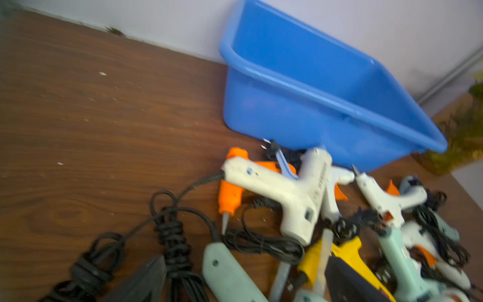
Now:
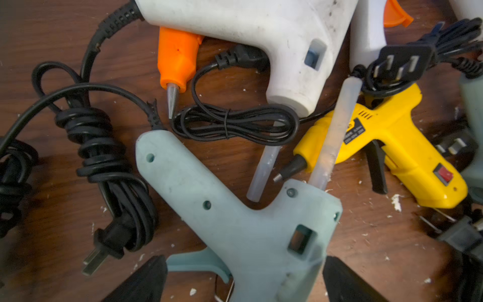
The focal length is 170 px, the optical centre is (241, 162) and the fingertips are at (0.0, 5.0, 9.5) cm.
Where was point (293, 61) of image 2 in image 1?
[298, 215]
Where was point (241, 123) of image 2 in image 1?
[271, 247]
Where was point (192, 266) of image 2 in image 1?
out of view
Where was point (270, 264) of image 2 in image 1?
out of view
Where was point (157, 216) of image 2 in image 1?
out of view
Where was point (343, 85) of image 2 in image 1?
[324, 232]
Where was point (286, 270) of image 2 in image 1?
out of view
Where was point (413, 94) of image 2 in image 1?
[357, 241]
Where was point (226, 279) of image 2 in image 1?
out of view
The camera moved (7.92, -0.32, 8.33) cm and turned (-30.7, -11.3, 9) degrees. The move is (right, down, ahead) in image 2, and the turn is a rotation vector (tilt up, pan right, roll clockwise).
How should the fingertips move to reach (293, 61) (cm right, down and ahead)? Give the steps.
Same point in image 1: (298, 215)
Lens distortion: small, but non-square pixels can throw off triangulation
Depth by eye ≈ 11.1 cm
Right of the camera ≈ 3.4 cm
Down from the camera ≈ -6.2 cm
Offset = (right, down, depth) - fingertips = (3.4, -6.2, 11.1) - (0.0, 5.0, 9.5) = (3.4, -11.2, 1.6) cm
Between the fingers? no
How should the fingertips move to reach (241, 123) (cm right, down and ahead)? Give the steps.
Same point in image 1: (271, 247)
Lens distortion: small
With the camera's turn undone = (271, 247) rotated by (30.7, 11.3, -9) degrees = (309, 144)
Disparity in x = 309 - 241 = 68 px
Pixels from centre = 309 - 241 = 68 px
Depth = (focal length × move right - pixels from centre × move ahead) / disparity = (170 × 7.92 - 68 × 8.33) / 68 = (1346.4 - 566.44) / 68 = 779.96 / 68 = 11.5 cm
Right of the camera ≈ 0.0 cm
Down from the camera ≈ -2.4 cm
Offset = (right, down, depth) - fingertips = (0.0, -2.4, 11.5) - (0.0, 5.0, 9.5) = (0.0, -7.4, 2.0) cm
Between the fingers? no
